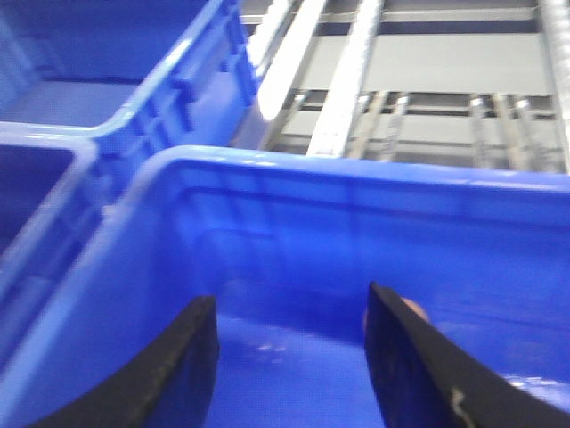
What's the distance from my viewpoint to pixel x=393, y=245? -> 305 millimetres
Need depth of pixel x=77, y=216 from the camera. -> 308 millimetres
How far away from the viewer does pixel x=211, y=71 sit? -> 458 millimetres
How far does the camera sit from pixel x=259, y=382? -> 346 millimetres
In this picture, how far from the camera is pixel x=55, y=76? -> 728 millimetres
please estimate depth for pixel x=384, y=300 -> 104 millimetres
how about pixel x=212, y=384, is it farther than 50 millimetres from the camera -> Yes
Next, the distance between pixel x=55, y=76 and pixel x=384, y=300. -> 782 millimetres
